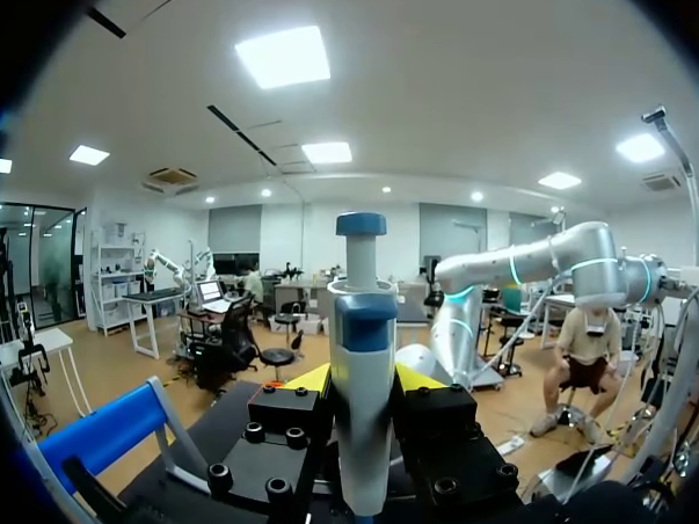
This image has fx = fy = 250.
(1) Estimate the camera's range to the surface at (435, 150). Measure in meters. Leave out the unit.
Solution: 2.84
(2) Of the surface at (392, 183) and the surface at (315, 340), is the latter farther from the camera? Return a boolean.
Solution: false
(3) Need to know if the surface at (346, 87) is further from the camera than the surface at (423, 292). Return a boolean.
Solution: false
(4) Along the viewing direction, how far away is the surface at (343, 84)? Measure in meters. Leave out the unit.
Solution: 1.64
